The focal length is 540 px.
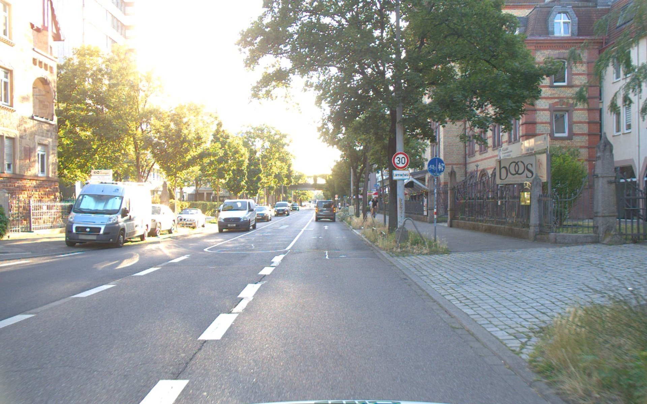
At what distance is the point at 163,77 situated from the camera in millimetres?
47353

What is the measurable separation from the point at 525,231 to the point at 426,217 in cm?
1745

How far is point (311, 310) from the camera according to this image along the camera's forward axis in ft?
25.4

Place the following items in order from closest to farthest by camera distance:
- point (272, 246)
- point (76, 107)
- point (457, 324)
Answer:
point (457, 324), point (272, 246), point (76, 107)

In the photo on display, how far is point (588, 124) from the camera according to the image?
112ft

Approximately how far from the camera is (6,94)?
30.3 metres

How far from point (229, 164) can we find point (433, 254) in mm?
35855

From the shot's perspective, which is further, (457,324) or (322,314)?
(322,314)

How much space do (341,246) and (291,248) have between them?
1911mm

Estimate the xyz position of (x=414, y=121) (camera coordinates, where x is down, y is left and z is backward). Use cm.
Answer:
(-276, -318, -2025)

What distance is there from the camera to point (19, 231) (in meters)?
25.0

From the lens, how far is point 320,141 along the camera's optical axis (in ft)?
158

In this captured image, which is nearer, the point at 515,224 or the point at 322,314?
the point at 322,314

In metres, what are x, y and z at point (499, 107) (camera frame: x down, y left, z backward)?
(-2.69, -5.28, -16.84)

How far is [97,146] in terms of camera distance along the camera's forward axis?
1736 inches

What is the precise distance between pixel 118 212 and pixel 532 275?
16.6 meters

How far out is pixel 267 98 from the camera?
73.0ft

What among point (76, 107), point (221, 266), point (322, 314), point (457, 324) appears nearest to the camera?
point (457, 324)

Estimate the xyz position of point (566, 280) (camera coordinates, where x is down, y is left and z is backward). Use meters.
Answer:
(1.35, -4.11, -9.41)

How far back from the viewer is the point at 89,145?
141ft

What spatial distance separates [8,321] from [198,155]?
89.9 ft

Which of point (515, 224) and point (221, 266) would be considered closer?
point (221, 266)

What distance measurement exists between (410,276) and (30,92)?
29315 millimetres
